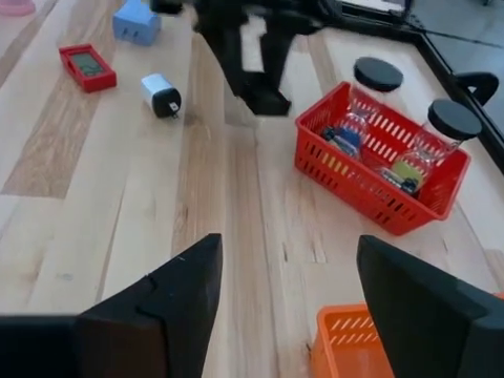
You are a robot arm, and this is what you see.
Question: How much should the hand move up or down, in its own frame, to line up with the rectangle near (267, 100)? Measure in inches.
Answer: up by 0.9 in

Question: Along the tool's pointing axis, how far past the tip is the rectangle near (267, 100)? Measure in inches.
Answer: 8.5 in

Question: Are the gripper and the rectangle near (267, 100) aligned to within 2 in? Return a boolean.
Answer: true

